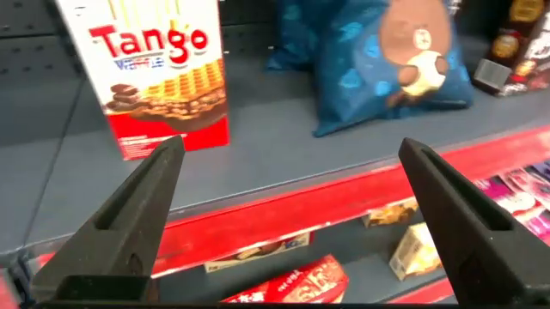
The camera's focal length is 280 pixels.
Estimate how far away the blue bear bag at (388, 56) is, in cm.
29.2
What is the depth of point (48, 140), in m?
0.279
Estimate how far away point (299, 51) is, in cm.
39.3
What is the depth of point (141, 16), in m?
0.190
